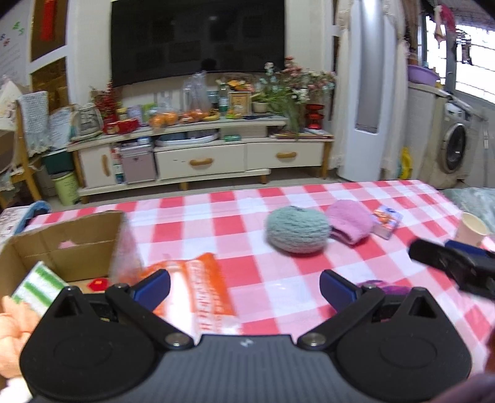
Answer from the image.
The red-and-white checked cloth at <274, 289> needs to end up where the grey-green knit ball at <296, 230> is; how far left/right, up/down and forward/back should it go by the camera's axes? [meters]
right by 0.033 / up by 0.071 / forward by 0.032
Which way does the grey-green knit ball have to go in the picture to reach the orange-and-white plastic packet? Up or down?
down
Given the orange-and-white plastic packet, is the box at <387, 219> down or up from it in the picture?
up
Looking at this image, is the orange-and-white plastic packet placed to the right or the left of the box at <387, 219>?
left
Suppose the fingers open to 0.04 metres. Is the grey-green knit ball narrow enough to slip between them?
nope
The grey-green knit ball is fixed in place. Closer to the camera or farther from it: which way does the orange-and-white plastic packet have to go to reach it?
farther
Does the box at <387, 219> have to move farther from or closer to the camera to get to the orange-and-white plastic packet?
closer
